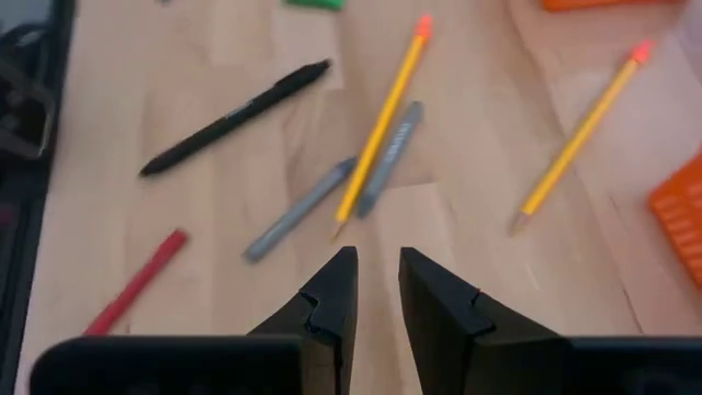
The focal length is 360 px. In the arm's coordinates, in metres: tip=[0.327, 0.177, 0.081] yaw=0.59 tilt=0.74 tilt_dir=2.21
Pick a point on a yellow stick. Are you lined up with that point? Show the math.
Yellow stick: at (640, 56)
Spot straight below the gripper: (375, 296)
Error right in the picture ~ 0.190 m
Error up in the picture ~ 0.163 m
Picture right, in the arm's axes = (cos(yaw), sin(yaw)) = (cos(0.59), sin(0.59)) = (0.831, 0.556)
Picture up, in the arm's axes = (-sin(yaw), cos(yaw)) = (-0.556, 0.831)
Move = error right * picture right + error up * picture up = 0.190 * (0.831, 0.556) + 0.163 * (-0.556, 0.831) = (0.067, 0.241) m
Goal = tip + move = (0.327, 0.177) + (0.067, 0.241) = (0.394, 0.418) m
Length of the move = sqrt(0.067**2 + 0.241**2) = 0.250 m
Lined up (within 0.02 m)? 0.250 >= 0.02, so no
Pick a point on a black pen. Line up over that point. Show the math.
Black pen: at (310, 71)
Spot straight below the gripper: (375, 296)
Error right in the picture ~ -0.042 m
Error up in the picture ~ 0.148 m
Picture right, in the arm's axes = (cos(yaw), sin(yaw)) = (cos(0.59), sin(0.59)) = (0.831, 0.556)
Picture up, in the arm's axes = (-sin(yaw), cos(yaw)) = (-0.556, 0.831)
Move = error right * picture right + error up * picture up = -0.042 * (0.831, 0.556) + 0.148 * (-0.556, 0.831) = (-0.117, 0.100) m
Goal = tip + move = (0.327, 0.177) + (-0.117, 0.100) = (0.210, 0.277) m
Length of the move = sqrt((-0.117)**2 + 0.100**2) = 0.154 m
Lined up before the move (within 0.02 m)? 0.154 >= 0.02, so no
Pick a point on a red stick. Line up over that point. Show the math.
Red stick: at (139, 279)
Spot straight below the gripper: (375, 296)
Error right in the picture ~ -0.131 m
Error up in the picture ~ 0.007 m
Picture right, in the arm's axes = (cos(yaw), sin(yaw)) = (cos(0.59), sin(0.59)) = (0.831, 0.556)
Picture up, in the arm's axes = (-sin(yaw), cos(yaw)) = (-0.556, 0.831)
Move = error right * picture right + error up * picture up = -0.131 * (0.831, 0.556) + 0.007 * (-0.556, 0.831) = (-0.113, -0.067) m
Goal = tip + move = (0.327, 0.177) + (-0.113, -0.067) = (0.214, 0.110) m
Length of the move = sqrt((-0.113)**2 + (-0.067)**2) = 0.131 m
Lined up before the move (within 0.02 m)? 0.131 >= 0.02, so no
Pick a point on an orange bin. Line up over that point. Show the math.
Orange bin: at (676, 198)
Spot straight below the gripper: (375, 296)
Error right in the picture ~ 0.166 m
Error up in the picture ~ 0.050 m
Picture right, in the arm's axes = (cos(yaw), sin(yaw)) = (cos(0.59), sin(0.59)) = (0.831, 0.556)
Picture up, in the arm's axes = (-sin(yaw), cos(yaw)) = (-0.556, 0.831)
Move = error right * picture right + error up * picture up = 0.166 * (0.831, 0.556) + 0.050 * (-0.556, 0.831) = (0.110, 0.134) m
Goal = tip + move = (0.327, 0.177) + (0.110, 0.134) = (0.437, 0.311) m
Length of the move = sqrt(0.110**2 + 0.134**2) = 0.173 m
Lined up before the move (within 0.02 m)? 0.173 >= 0.02, so no
